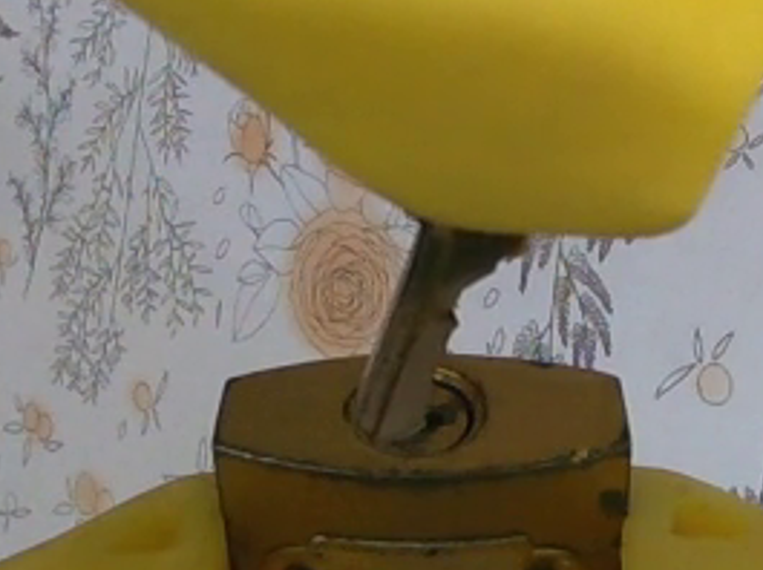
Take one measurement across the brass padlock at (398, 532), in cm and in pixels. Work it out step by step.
True span ≈ 2.8 cm
Edges: (228, 532), (620, 532)
Apparent span = 620 − 228 = 392 px
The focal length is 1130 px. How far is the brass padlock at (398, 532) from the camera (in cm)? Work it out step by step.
Depth = focal length × true span ÷ apparent span = 1130 × 2.8 ÷ 392 = 8.1 cm
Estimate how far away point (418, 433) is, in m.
0.079
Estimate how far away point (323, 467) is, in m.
0.076
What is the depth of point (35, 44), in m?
0.395
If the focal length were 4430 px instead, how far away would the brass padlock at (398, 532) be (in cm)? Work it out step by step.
Depth = focal length × true span ÷ apparent span = 4430 × 2.8 ÷ 392 = 31.6 cm
